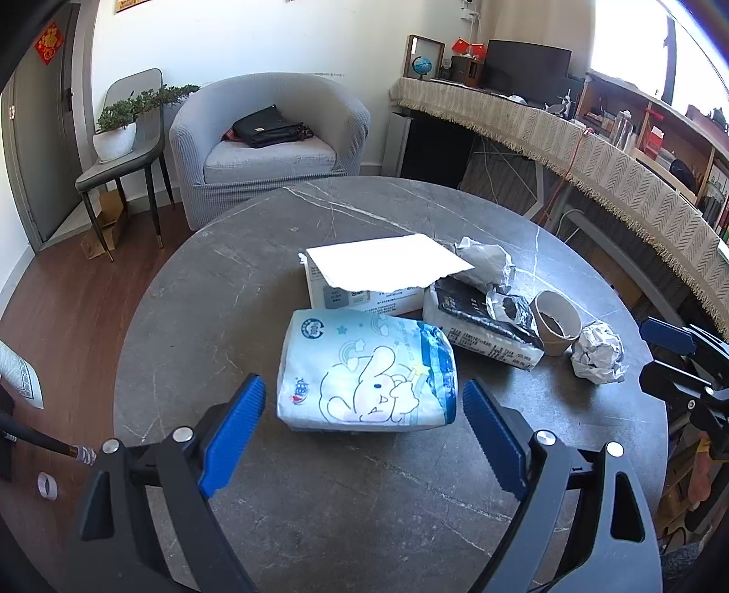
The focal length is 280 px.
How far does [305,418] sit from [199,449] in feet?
0.14

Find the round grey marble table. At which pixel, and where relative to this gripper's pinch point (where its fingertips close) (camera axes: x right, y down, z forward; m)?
(218,292), offset (-0.097, -0.041, 0.042)

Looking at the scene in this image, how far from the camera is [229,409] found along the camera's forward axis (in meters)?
0.08

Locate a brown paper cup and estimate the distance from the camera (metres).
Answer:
(558,323), 0.189 metres

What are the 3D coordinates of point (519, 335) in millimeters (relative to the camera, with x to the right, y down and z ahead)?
(89, 19, 141)

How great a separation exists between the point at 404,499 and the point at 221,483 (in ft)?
0.26

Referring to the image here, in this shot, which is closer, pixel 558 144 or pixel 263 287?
pixel 263 287

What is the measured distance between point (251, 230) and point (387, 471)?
0.701ft

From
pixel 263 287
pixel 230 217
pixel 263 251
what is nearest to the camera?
pixel 263 287

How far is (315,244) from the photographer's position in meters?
0.22

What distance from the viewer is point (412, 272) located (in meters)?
0.13

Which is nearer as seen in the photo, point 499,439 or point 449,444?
point 499,439

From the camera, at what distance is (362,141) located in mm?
876

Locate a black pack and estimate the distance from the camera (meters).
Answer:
(478, 326), 0.141 meters

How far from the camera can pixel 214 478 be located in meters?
0.06

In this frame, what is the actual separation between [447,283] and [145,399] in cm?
19.3

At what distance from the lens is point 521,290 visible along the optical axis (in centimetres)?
21.7

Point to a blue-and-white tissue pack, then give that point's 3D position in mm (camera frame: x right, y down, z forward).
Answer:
(365, 374), at (1, 29, 112)

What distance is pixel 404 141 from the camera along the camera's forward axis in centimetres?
129.3

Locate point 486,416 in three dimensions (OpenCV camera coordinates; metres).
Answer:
(0.044, 0.040, 0.087)

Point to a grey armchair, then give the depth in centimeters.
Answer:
[273, 151], 86.8 centimeters

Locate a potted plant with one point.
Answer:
(119, 132)

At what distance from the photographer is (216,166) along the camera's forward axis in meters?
0.78
